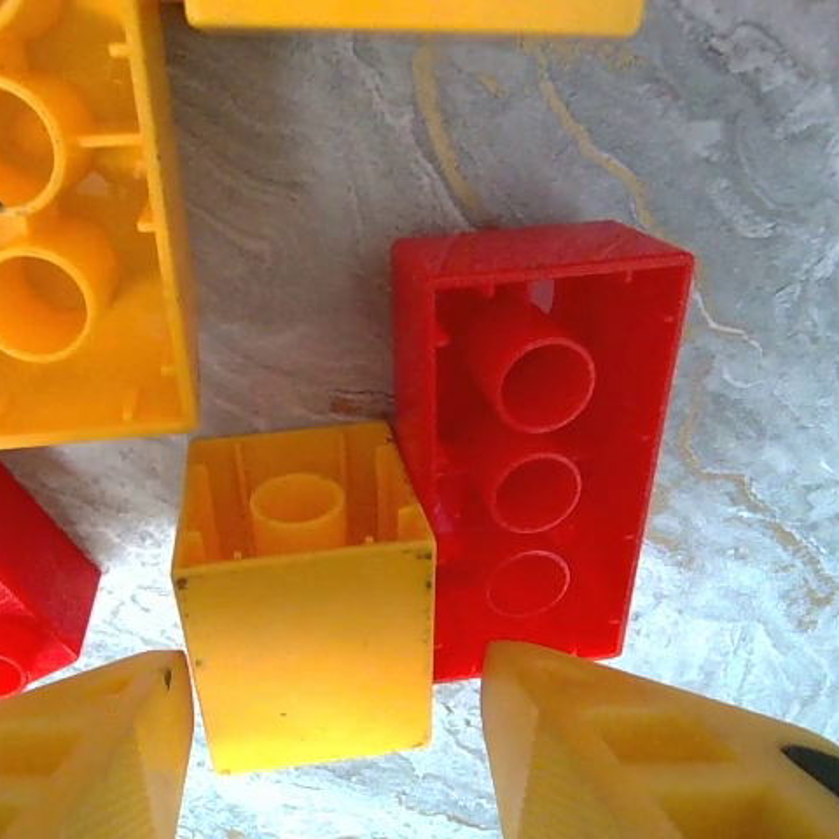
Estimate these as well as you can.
[request] If this photo were printed on thin paper and viewed through the back against a light, would the yellow lego seen at <303, 554> appear to the left or right of the red lego seen at <540, 332>?
(A) left
(B) right
[reply] (B) right
[request] To check whether a tray fits between them, you run a ruler from the yellow lego seen at <303, 554> toward the red lego seen at <540, 332>. Which way in the picture does it point, right or left?
(A) right
(B) left
[reply] (A) right
